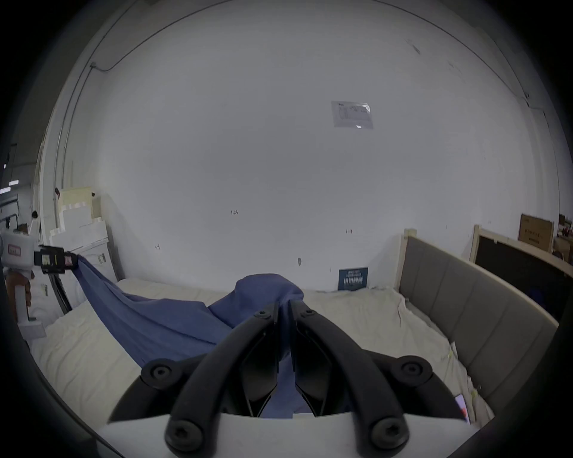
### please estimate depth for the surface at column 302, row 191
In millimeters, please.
About 840 mm.

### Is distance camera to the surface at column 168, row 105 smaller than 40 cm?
No.

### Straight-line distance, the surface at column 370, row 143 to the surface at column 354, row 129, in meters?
About 0.113 m.

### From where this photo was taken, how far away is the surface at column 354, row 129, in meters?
About 0.753 m.

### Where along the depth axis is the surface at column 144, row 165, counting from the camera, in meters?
About 0.865 m.

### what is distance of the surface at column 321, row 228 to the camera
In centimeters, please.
About 87.0 cm.

